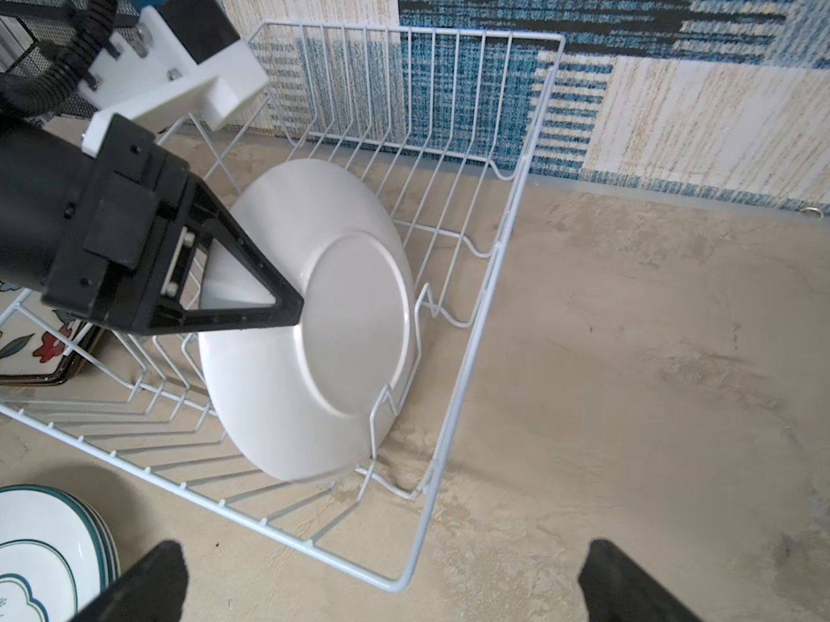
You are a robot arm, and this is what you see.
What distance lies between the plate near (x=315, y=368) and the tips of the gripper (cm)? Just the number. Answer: 14.9
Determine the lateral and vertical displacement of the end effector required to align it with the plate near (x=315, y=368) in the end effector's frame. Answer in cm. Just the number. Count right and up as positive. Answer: [-4.2, -3.2]
